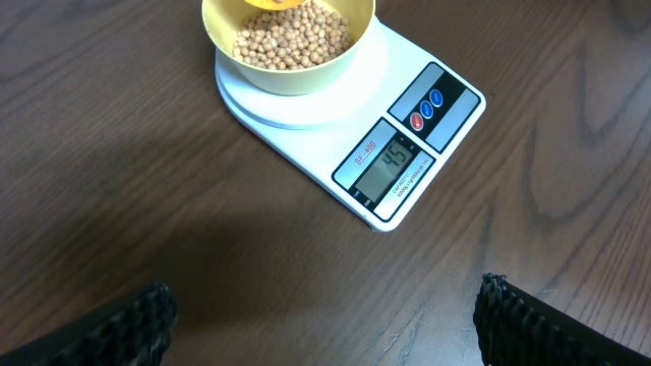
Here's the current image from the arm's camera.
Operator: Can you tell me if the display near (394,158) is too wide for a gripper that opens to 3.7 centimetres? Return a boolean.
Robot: False
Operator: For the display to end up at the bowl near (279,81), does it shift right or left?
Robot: left
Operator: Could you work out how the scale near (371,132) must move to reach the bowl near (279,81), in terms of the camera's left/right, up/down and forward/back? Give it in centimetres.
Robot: left: 6.7, then up: 2.8, then back: 3.8
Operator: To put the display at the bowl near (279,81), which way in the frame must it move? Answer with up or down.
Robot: up
